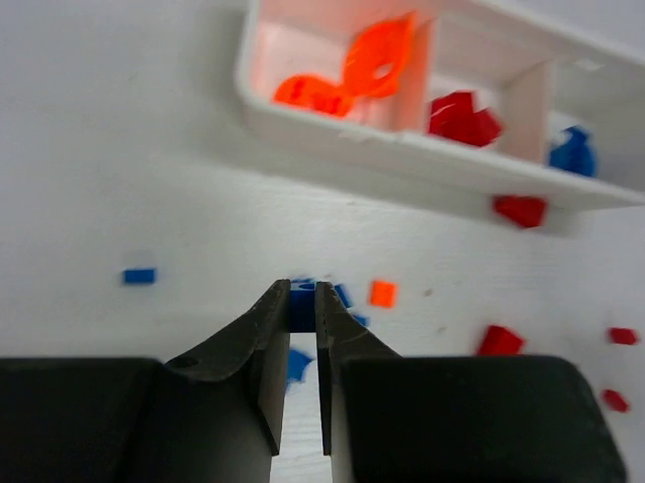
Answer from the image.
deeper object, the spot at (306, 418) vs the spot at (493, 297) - the spot at (493, 297)
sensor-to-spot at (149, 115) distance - 22.6 cm
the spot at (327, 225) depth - 25.0 cm
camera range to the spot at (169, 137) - 22.8 cm
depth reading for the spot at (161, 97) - 22.9 cm
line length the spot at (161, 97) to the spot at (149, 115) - 1.3 cm
